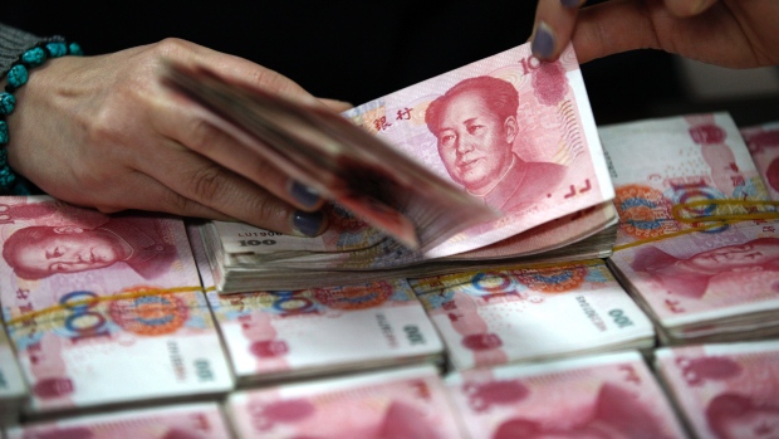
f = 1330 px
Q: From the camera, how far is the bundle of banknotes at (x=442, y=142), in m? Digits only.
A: 0.520
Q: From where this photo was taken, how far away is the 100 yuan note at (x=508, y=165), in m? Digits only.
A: 0.509
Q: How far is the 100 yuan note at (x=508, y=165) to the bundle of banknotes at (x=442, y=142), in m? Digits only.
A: 0.028
